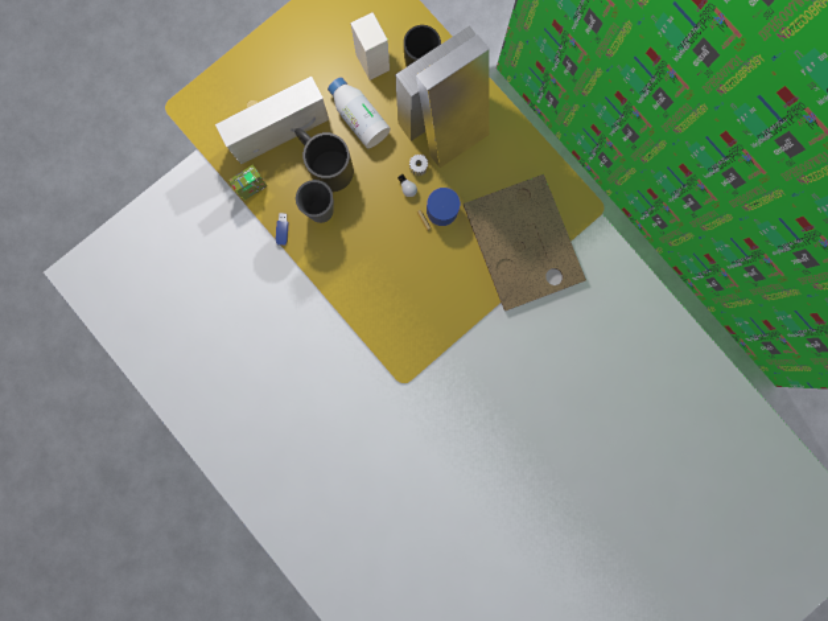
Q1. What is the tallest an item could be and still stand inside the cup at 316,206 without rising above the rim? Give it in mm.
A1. 76 millimetres

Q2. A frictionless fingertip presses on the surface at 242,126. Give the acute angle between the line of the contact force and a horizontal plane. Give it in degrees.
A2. 90 degrees

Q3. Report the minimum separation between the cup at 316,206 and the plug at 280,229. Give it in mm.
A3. 32 millimetres

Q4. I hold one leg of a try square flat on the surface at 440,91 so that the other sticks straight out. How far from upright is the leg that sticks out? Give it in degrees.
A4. 79 degrees

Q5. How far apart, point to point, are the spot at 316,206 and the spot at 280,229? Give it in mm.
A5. 65 millimetres

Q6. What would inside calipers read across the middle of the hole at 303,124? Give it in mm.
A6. 42 millimetres

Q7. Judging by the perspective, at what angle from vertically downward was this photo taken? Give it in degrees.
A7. 5 degrees

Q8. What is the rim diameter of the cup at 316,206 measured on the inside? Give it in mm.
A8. 47 millimetres

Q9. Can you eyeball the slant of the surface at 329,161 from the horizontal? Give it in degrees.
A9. 0 degrees

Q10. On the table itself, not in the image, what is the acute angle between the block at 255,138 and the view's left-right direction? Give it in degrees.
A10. 28 degrees

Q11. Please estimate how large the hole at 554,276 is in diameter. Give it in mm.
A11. 26 millimetres

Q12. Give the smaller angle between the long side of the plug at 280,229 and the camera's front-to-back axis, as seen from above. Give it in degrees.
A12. 2 degrees

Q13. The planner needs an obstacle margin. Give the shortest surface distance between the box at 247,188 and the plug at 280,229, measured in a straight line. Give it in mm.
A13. 47 millimetres

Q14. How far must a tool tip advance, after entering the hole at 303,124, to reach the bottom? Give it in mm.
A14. 5 millimetres

